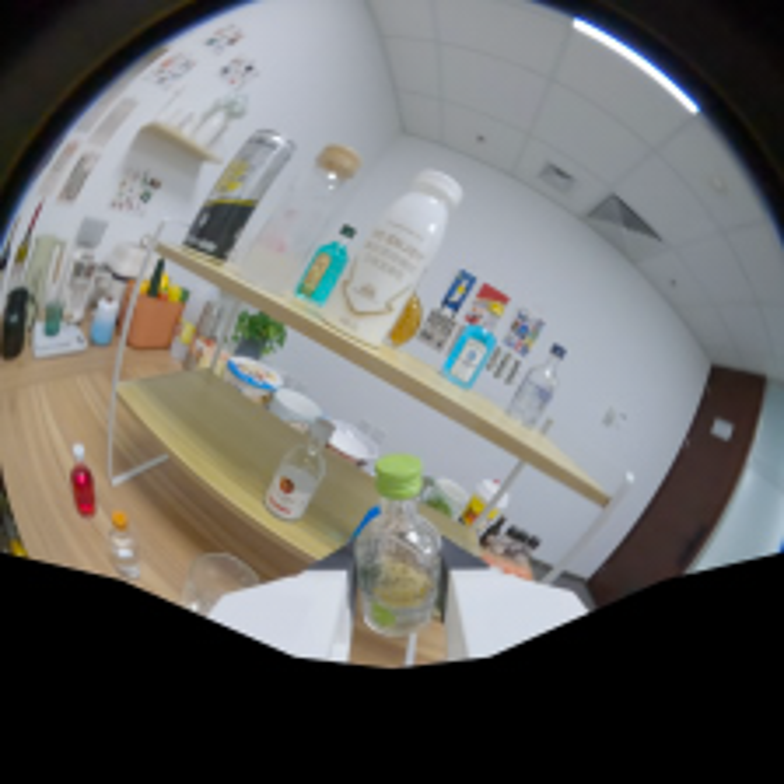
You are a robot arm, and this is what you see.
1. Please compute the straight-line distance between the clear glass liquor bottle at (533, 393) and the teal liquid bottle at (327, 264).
26.3 centimeters
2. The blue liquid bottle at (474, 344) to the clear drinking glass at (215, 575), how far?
33.2 centimeters
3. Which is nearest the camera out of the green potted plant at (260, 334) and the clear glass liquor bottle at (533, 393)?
the clear glass liquor bottle
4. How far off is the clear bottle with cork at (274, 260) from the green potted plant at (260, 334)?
131.0 centimeters
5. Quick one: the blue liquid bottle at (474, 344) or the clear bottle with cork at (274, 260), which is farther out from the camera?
the blue liquid bottle
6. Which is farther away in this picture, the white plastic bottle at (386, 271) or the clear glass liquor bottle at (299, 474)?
the clear glass liquor bottle
